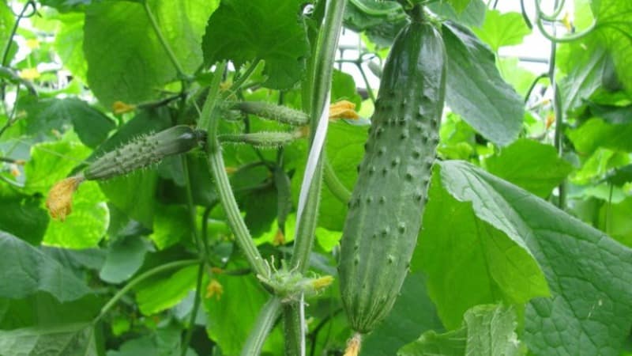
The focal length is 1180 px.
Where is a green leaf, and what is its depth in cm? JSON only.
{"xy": [471, 257], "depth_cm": 55.1}
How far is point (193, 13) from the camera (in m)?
0.683
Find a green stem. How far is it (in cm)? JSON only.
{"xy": [227, 185], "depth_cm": 44.3}
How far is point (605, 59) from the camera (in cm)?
76.6
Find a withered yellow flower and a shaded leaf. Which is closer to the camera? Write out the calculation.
Withered yellow flower: pixel (62, 197), depth ≈ 43.9 cm
Shaded leaf: pixel (480, 87), depth ≈ 61.3 cm
Comparison: 43.9 < 61.3
Answer: withered yellow flower
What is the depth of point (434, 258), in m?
0.569
